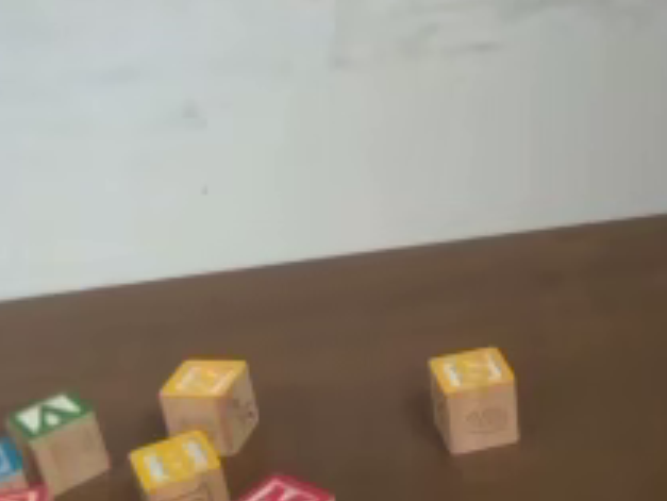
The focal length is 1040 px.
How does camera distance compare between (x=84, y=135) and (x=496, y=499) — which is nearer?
(x=496, y=499)

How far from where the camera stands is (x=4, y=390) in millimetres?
538

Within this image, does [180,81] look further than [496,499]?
Yes

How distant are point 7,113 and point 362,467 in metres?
0.309

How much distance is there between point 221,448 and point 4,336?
0.210m

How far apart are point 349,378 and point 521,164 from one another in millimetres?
194

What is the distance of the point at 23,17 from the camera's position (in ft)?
1.902

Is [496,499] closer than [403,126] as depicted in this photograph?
Yes

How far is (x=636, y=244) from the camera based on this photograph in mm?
597

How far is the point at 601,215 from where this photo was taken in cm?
63.1

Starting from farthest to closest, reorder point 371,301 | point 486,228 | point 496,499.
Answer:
point 486,228
point 371,301
point 496,499

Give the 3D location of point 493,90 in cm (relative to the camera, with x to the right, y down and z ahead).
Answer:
(9.1, -9.0, 59.9)

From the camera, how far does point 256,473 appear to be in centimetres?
43.7

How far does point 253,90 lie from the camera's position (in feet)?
1.959

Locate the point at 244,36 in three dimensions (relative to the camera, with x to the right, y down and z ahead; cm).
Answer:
(-4.8, -11.6, 58.5)

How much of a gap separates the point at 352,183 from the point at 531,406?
0.213m

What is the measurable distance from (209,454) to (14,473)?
0.259 feet

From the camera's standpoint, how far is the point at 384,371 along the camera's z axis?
19.69 inches

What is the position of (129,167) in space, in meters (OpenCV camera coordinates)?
(-0.118, -0.047, 0.615)

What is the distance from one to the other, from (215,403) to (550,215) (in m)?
0.278

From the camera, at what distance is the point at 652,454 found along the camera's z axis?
408 millimetres

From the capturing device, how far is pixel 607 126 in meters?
0.609

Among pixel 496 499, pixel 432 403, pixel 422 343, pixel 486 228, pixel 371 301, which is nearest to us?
pixel 496 499
